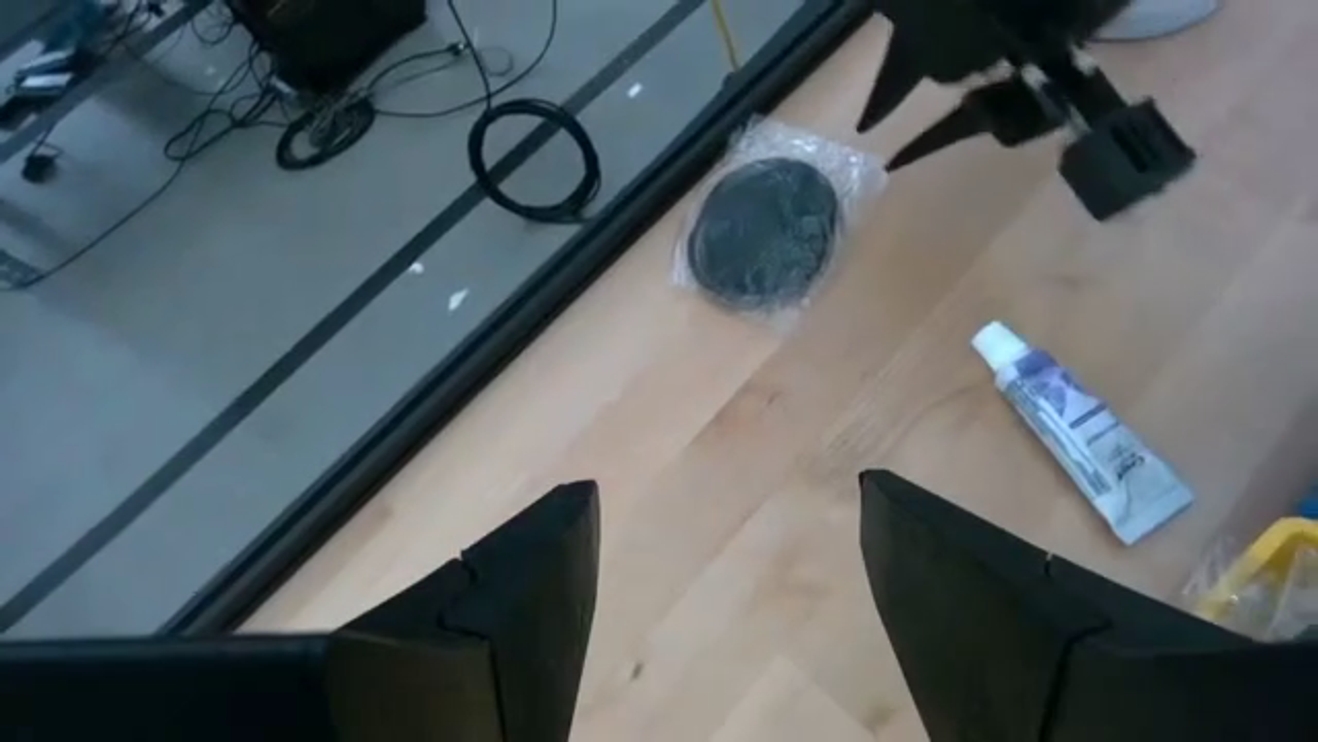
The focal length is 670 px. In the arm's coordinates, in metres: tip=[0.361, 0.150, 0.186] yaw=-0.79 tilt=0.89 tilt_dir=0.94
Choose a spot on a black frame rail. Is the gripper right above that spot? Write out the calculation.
Black frame rail: pixel (478, 359)
Where the gripper would land: (783, 655)
Gap right in the image ≈ -0.150 m
Gap up in the image ≈ 0.153 m
Image right, in the arm's axes = (cos(yaw), sin(yaw)) = (cos(-0.79), sin(-0.79)) = (0.704, -0.710)
Image up, in the arm's axes = (-sin(yaw), cos(yaw)) = (0.710, 0.704)
Move = gap right · image right + gap up · image up = -0.150 · (0.704, -0.710) + 0.153 · (0.710, 0.704) = (0.003, 0.214) m
Goal = tip + move = (0.361, 0.150) + (0.003, 0.214) = (0.364, 0.364) m
Distance to move = √(0.003² + 0.214²) = 0.214 m
Lined up (within 0.02 m)? 0.214 ≥ 0.02, so no
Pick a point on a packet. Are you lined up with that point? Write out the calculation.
Packet: pixel (762, 227)
Where the gripper would land: (783, 655)
Gap right in the image ≈ 0.008 m (measured in the arm's xy plane; from this camera angle, the point appears left of the landing spot)
Gap up in the image ≈ 0.214 m
Image right, in the arm's axes = (cos(yaw), sin(yaw)) = (cos(-0.79), sin(-0.79)) = (0.704, -0.710)
Image up, in the arm's axes = (-sin(yaw), cos(yaw)) = (0.710, 0.704)
Move = gap right · image right + gap up · image up = 0.008 · (0.704, -0.710) + 0.214 · (0.710, 0.704) = (0.158, 0.145) m
Goal = tip + move = (0.361, 0.150) + (0.158, 0.145) = (0.519, 0.295) m
Distance to move = √(0.158² + 0.145²) = 0.214 m
Lined up (within 0.02 m)? 0.214 ≥ 0.02, so no
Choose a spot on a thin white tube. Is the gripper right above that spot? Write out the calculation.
Thin white tube: pixel (1082, 431)
Where the gripper would land: (783, 655)
Gap right in the image ≈ 0.129 m
Gap up in the image ≈ 0.078 m
Image right, in the arm's axes = (cos(yaw), sin(yaw)) = (cos(-0.79), sin(-0.79)) = (0.704, -0.710)
Image up, in the arm's axes = (-sin(yaw), cos(yaw)) = (0.710, 0.704)
Move = gap right · image right + gap up · image up = 0.129 · (0.704, -0.710) + 0.078 · (0.710, 0.704) = (0.146, -0.037) m
Goal = tip + move = (0.361, 0.150) + (0.146, -0.037) = (0.507, 0.113) m
Distance to move = √(0.146² + (-0.037)²) = 0.151 m
Lined up (within 0.02 m)? 0.151 ≥ 0.02, so no
